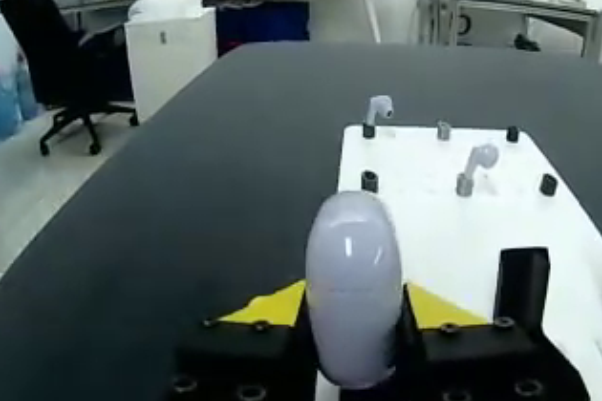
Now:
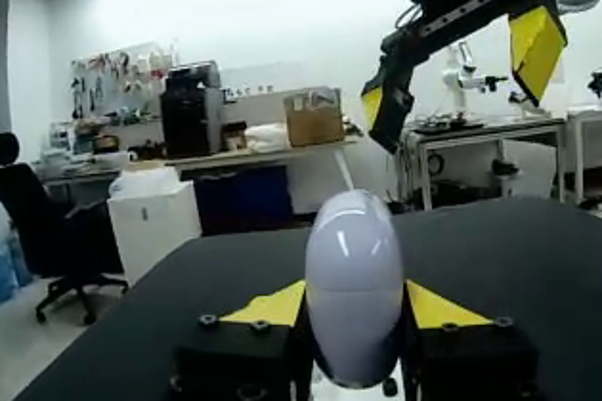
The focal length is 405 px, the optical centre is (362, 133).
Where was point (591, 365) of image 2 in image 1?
out of view
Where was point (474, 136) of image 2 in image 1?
[508, 4]
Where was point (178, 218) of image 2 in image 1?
[197, 44]
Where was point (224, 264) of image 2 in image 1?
[294, 66]
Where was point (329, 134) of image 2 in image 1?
out of view
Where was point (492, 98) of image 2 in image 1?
out of view
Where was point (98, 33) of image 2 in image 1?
out of view
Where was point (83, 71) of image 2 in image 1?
out of view
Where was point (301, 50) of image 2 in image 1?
out of view
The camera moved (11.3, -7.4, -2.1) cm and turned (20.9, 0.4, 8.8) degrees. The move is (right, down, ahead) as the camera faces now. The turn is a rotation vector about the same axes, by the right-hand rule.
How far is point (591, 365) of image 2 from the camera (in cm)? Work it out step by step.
In image 1: out of view, so can't triangulate
Estimated depth ≈ 23.3 cm
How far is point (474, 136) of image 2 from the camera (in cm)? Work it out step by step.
In image 1: (508, 4)
Lens distortion: too large to triangulate
Estimated depth ≈ 221.7 cm
